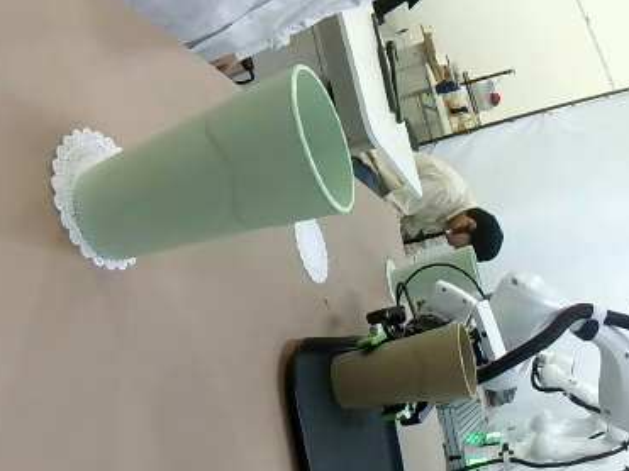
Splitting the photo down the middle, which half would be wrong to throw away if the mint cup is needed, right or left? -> left
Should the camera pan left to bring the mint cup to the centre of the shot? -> yes
